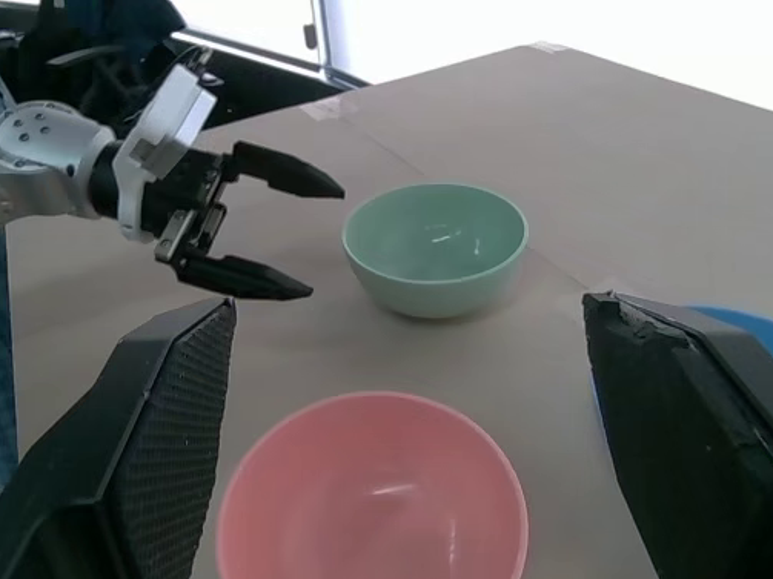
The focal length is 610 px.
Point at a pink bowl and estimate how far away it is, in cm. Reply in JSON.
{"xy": [378, 506], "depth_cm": 31.1}
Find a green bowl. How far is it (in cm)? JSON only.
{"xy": [432, 249], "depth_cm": 47.3}
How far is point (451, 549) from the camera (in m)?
0.290
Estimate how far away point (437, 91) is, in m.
0.780
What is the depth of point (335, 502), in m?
0.308
